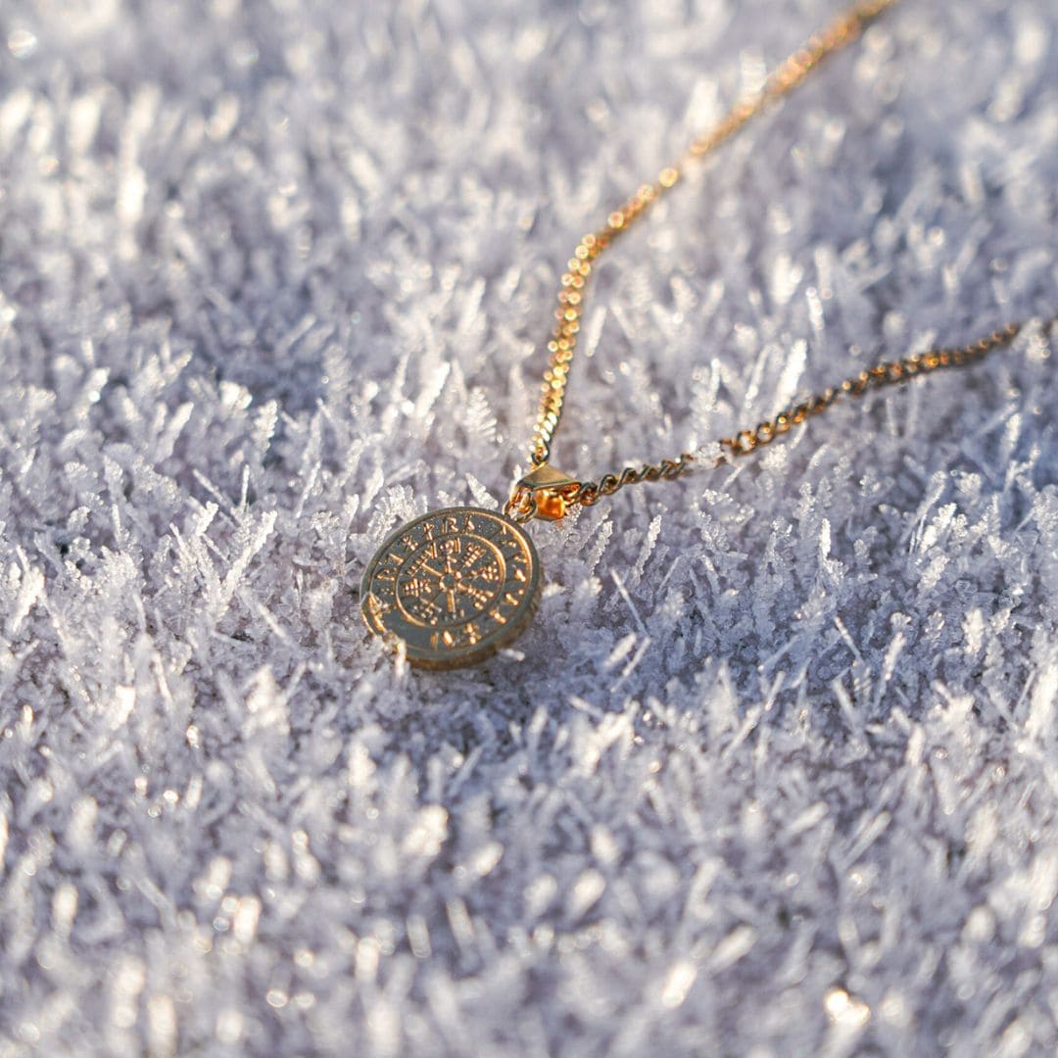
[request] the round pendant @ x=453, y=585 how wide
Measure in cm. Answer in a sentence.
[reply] The round pendant @ x=453, y=585 has a width of 1.9 cm.
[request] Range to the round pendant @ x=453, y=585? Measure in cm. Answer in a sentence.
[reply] The camera sees the round pendant @ x=453, y=585 at a depth of 18.0 cm.
